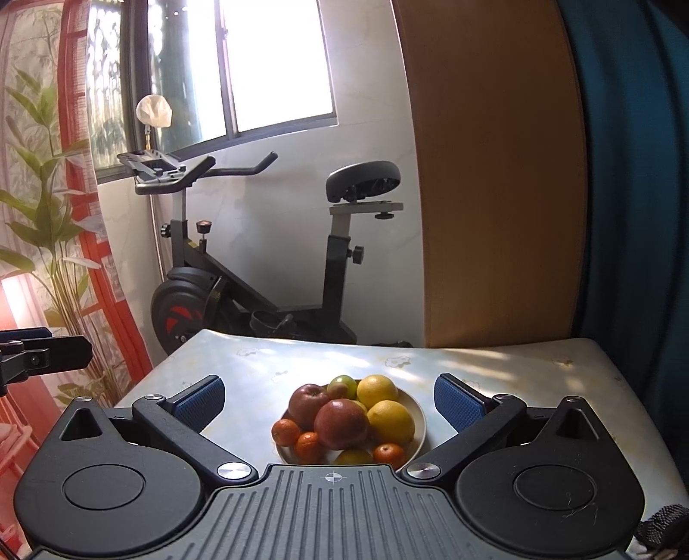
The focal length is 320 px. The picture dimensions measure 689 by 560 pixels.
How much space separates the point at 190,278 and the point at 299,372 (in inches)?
27.81

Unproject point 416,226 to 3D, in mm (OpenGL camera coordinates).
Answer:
(302, 267, -1093)

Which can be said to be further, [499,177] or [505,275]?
[505,275]

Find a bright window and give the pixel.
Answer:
(275, 64)

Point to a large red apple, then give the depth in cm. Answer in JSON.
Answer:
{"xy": [342, 424], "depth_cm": 33.0}

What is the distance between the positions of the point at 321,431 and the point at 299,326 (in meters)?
0.713

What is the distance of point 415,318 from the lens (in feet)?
4.050

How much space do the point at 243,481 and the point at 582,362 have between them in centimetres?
59.8

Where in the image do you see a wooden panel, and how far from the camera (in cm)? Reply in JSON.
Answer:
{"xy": [495, 172], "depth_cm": 44.0}

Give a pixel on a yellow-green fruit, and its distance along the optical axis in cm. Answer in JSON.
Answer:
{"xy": [353, 456], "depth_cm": 32.3}

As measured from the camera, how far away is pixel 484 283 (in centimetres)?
52.6

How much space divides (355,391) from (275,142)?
1.004 m

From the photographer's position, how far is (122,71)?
3.625 feet

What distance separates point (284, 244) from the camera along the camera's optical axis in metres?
1.260

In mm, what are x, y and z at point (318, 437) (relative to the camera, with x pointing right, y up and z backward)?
(-14, -154, -343)

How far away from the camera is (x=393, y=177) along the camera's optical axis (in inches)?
28.95

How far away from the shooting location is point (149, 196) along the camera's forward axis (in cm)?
127.4

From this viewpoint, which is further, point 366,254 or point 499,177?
point 366,254

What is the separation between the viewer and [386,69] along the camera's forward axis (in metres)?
0.871

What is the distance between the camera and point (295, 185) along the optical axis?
1147 mm

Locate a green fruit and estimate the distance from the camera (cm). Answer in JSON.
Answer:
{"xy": [347, 381], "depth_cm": 44.5}

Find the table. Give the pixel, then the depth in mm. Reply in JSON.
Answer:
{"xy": [516, 379], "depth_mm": 441}

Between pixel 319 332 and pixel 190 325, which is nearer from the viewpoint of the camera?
pixel 319 332
